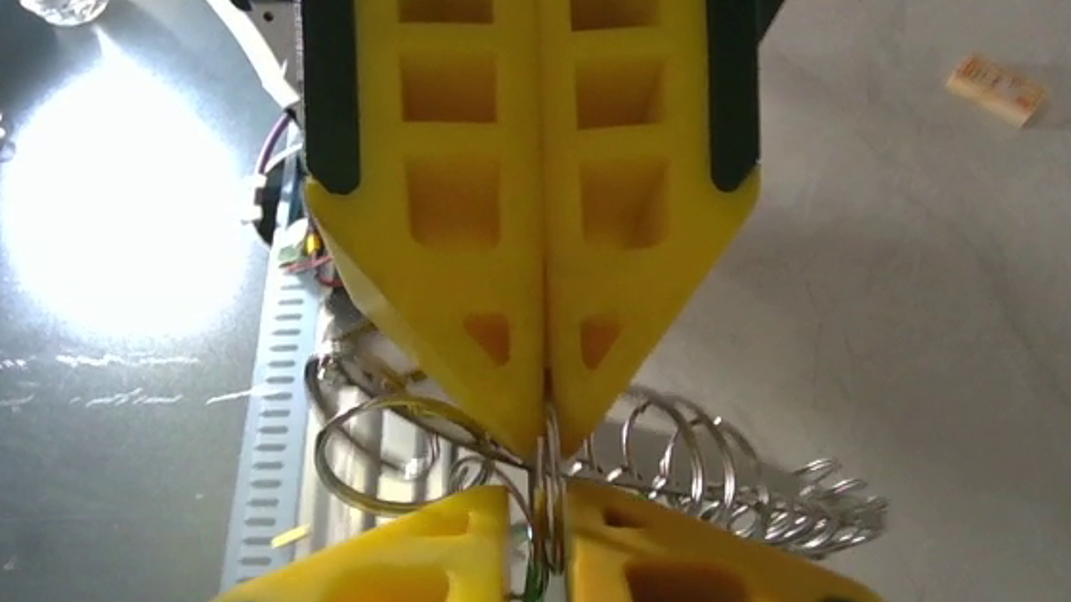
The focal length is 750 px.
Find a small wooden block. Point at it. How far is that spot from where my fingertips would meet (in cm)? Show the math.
Where the fingertips would meet: at (536, 526), depth ≈ 9.3 cm
Small wooden block: at (993, 90), depth ≈ 54.2 cm
Forward = object depth - fingertip depth = 54.2 - 9.3 = 44.9 cm
Right of the fingertips ≈ 34.0 cm
Down from the fingertips ≈ -14.6 cm
Distance = √(forward² + right² + down²) = √(44.9² + 34.0² + (-14.6)²) = 58.2 cm
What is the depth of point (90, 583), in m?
0.43
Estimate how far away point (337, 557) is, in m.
0.07
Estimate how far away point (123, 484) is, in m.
0.46
